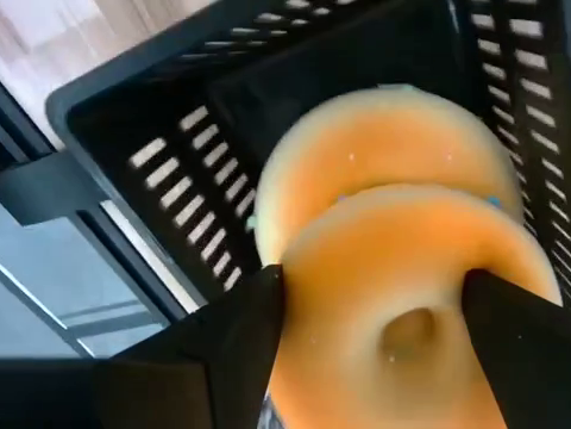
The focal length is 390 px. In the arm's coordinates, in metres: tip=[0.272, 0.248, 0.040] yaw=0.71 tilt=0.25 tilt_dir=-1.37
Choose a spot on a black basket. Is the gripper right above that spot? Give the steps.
Black basket: at (173, 120)
Going straight down, the gripper lands at: (375, 282)
Gap right in the picture ≈ -0.064 m
Gap up in the picture ≈ 0.036 m
Picture right, in the arm's axes = (cos(yaw), sin(yaw)) = (cos(0.71), sin(0.71)) = (0.758, 0.652)
Picture up, in the arm's axes = (-sin(yaw), cos(yaw)) = (-0.652, 0.758)
Move = gap right · picture right + gap up · picture up = -0.064 · (0.758, 0.652) + 0.036 · (-0.652, 0.758) = (-0.072, -0.014) m
Goal = tip + move = (0.272, 0.248) + (-0.072, -0.014) = (0.200, 0.234) m
Distance to move = √((-0.072)² + (-0.014)²) = 0.073 m
Lined up (within 0.02 m)? 0.073 ≥ 0.02, so no
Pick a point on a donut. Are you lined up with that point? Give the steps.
Donut: at (376, 370)
Going straight down, the gripper lands at: (375, 282)
Gap right in the picture ≈ 0.003 m
Gap up in the picture ≈ -0.015 m
Picture right, in the arm's axes = (cos(yaw), sin(yaw)) = (cos(0.71), sin(0.71)) = (0.758, 0.652)
Picture up, in the arm's axes = (-sin(yaw), cos(yaw)) = (-0.652, 0.758)
Move = gap right · picture right + gap up · picture up = 0.003 · (0.758, 0.652) + (-0.015) · (-0.652, 0.758) = (0.012, -0.009) m
Goal = tip + move = (0.272, 0.248) + (0.012, -0.009) = (0.284, 0.239) m
Distance to move = √(0.012² + (-0.009)²) = 0.015 m
Lined up (within 0.02 m)? 0.015 < 0.02, so yes
